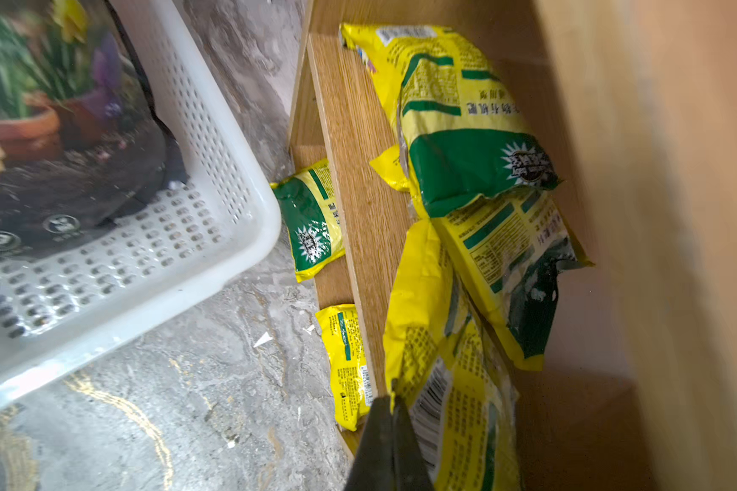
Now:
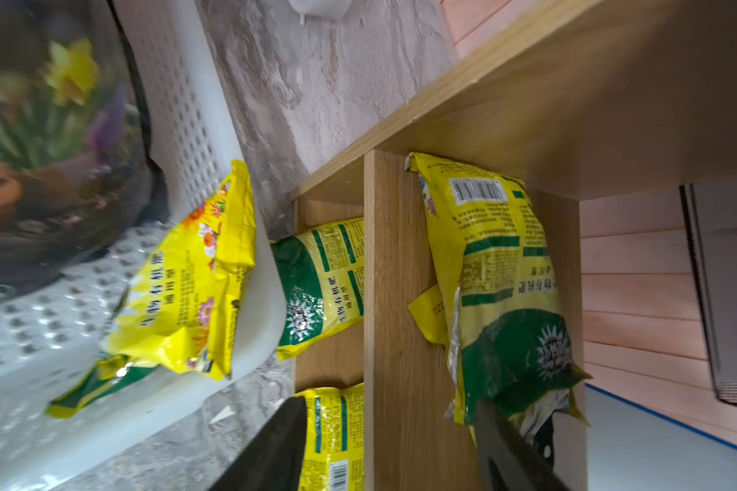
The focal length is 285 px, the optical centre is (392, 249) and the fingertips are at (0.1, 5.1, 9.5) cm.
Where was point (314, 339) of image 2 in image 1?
[326, 260]
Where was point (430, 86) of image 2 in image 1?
out of view
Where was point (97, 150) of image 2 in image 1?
[105, 88]
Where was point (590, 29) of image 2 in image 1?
out of view
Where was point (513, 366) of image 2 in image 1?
[475, 169]
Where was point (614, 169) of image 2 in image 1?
out of view
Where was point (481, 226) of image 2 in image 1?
[408, 49]
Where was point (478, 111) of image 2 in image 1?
out of view
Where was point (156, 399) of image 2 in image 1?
[184, 282]
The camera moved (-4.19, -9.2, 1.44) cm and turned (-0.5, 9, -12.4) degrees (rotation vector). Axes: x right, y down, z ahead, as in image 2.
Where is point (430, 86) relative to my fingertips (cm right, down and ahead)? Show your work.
Match in image 1: out of view, so can't triangulate
Estimated depth ≈ 12.7 cm
Right of the camera ≈ 1.7 cm
Down from the camera ≈ -6.8 cm
Offset = (right, down, depth) − fingertips = (1.7, -6.8, 12.7) − (0.1, 5.1, 9.5) = (1.6, -11.9, 3.2) cm
Between the fingers? no
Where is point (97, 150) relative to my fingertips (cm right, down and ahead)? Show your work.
Match in image 1: (105, 88)
Lens distortion: small
Without the rotation = (105, 88) rotated by (0.5, -9, 12.4) degrees = (49, -21)
Disparity in y = -21 − 150 = -171 px
Pixels from centre = -21 − 249 = -270 px
Depth = (focal length × move down − pixels from centre × move ahead) / disparity = (285 × (-9.2) − (-270) × 1.44) / (-171) = (-2622 − (-388.8)) / (-171) = -2233.2 / (-171) = 13.1 cm
Right of the camera ≈ -13.6 cm
Down from the camera ≈ -4.2 cm
Offset = (right, down, depth) − fingertips = (-13.6, -4.2, 13.1) − (0.1, 5.1, 9.5) = (-13.7, -9.3, 3.6) cm
Between the fingers? no
